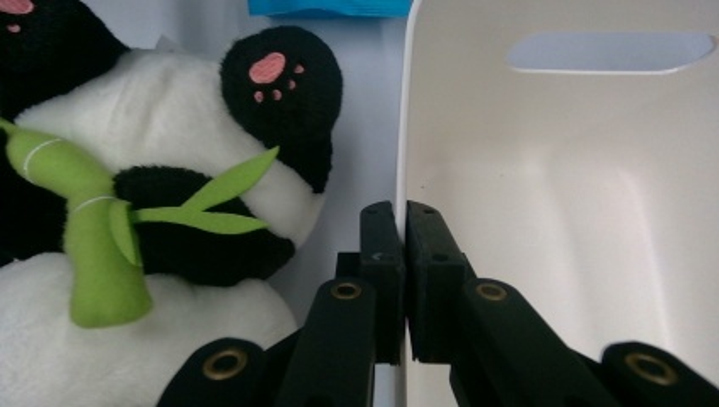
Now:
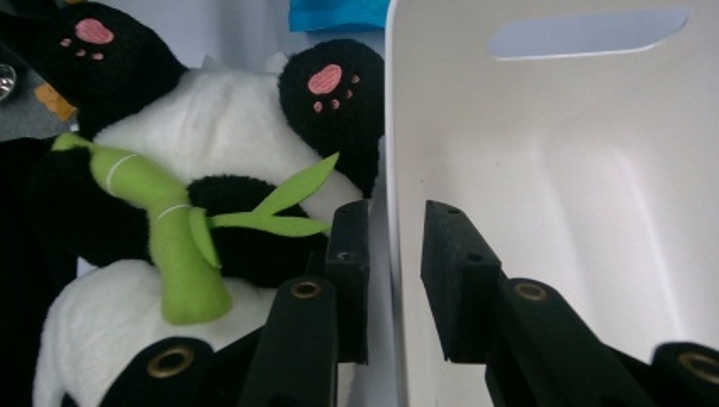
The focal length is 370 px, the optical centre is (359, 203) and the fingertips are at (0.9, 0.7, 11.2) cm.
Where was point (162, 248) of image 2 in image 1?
[76, 244]
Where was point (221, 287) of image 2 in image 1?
[141, 286]
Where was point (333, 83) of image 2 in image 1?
[275, 73]
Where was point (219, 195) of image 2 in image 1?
[147, 188]
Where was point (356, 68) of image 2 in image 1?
[300, 58]
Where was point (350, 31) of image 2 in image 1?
[311, 17]
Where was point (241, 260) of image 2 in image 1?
[171, 257]
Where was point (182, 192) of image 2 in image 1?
[107, 182]
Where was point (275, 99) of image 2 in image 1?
[216, 86]
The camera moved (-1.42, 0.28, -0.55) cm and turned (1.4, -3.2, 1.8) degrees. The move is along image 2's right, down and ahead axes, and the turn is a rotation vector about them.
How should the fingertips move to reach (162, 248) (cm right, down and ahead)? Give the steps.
Same point in image 1: (76, 244)
Lens distortion: small
Without the rotation = (76, 244) rotated by (-1.4, 3.2, -1.8) degrees = (108, 260)
Disparity in x = 108 - 162 = -54 px
Pixels from centre = 108 - 359 = -251 px
Depth = (focal length · move right - pixels from centre · move ahead) / disparity = (370 · (-1.42) - (-251) · (-0.55)) / (-54) = (-525.4 - 138.05) / (-54) = -663.45 / (-54) = 12.3 cm
Right of the camera = (x - centre x) · depth / focal length = (162 - 359) · 12.3 / 370 = -6.5 cm
Down from the camera = (y - centre y) · depth / focal length = (248 - 203) · 12.3 / 370 = 1.5 cm
From the fingertips = (right, down, depth) - fingertips = (-6.5, 1.5, 12.3) - (0.9, 0.7, 11.2) = (-7.4, 0.8, 1.1) cm
Between the fingers? no
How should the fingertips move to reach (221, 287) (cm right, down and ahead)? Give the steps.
Same point in image 1: (141, 286)
Lens distortion: small
Without the rotation = (141, 286) rotated by (-1.4, 3.2, -1.8) degrees = (170, 299)
Disparity in x = 170 - 221 = -51 px
Pixels from centre = 170 - 359 = -189 px
Depth = (focal length · move right - pixels from centre · move ahead) / disparity = (370 · (-1.42) - (-189) · (-0.55)) / (-51) = (-525.4 - 103.95) / (-51) = -629.35 / (-51) = 12.3 cm
Right of the camera = (x - centre x) · depth / focal length = (221 - 359) · 12.3 / 370 = -4.6 cm
Down from the camera = (y - centre y) · depth / focal length = (287 - 203) · 12.3 / 370 = 2.8 cm
From the fingertips = (right, down, depth) - fingertips = (-4.6, 2.8, 12.3) - (0.9, 0.7, 11.2) = (-5.5, 2.1, 1.1) cm
Between the fingers? no
